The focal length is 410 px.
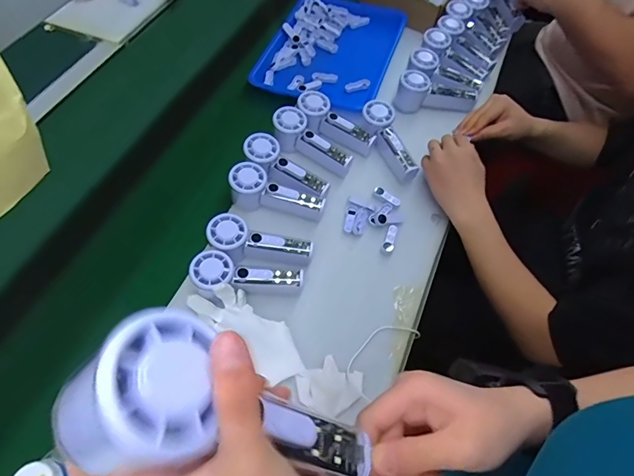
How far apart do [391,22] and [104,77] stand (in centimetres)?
62.4

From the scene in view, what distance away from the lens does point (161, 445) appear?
147mm

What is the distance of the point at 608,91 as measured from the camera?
0.828 m

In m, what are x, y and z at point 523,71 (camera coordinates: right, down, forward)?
(0.484, -0.391, 0.950)

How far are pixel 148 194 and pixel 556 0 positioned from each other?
907 mm

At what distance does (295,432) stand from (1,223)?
815 millimetres

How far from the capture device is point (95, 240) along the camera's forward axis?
849mm

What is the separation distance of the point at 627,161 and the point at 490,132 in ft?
0.858

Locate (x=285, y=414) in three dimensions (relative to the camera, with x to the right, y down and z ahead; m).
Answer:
(-0.015, 0.086, 0.197)

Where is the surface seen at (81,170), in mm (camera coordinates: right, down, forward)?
(-468, -134, 805)

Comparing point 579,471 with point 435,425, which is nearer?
point 579,471

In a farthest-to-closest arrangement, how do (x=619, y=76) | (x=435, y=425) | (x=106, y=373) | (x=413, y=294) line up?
(x=619, y=76) → (x=413, y=294) → (x=435, y=425) → (x=106, y=373)

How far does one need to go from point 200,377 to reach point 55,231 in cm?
80.0

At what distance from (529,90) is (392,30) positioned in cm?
35.8

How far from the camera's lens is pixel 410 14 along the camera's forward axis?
0.932m

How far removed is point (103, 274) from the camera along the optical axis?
0.868m

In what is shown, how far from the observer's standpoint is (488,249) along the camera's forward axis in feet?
2.003

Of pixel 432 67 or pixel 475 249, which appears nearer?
pixel 475 249

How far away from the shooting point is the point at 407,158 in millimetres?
693

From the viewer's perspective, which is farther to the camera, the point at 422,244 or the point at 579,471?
the point at 422,244

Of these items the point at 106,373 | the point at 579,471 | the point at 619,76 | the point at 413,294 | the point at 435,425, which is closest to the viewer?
the point at 106,373

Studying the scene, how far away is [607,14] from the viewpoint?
28.77 inches

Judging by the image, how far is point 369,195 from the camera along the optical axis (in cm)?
68.5
